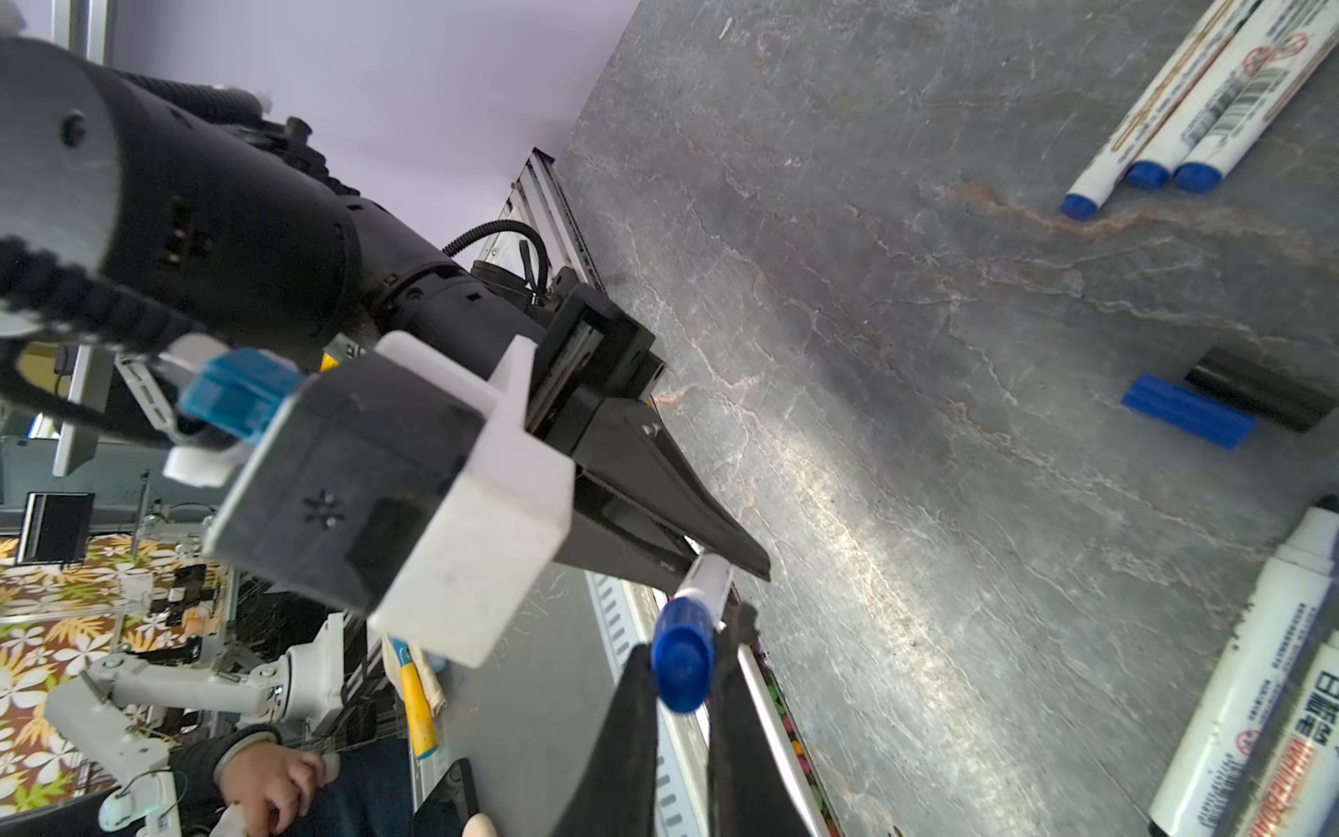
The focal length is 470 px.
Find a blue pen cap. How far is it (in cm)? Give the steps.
Pixel: (685, 629)
Edge pixels: (651, 655), (714, 655)
Size in pixels = 714 - 651 = 63 px
Actual size ≈ 1.1 cm
Depth = focal length · actual size / size in pixels = 470 · 1.1 / 63 = 8.2 cm
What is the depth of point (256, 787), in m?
0.613
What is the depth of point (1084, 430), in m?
0.204
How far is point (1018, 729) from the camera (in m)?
0.204
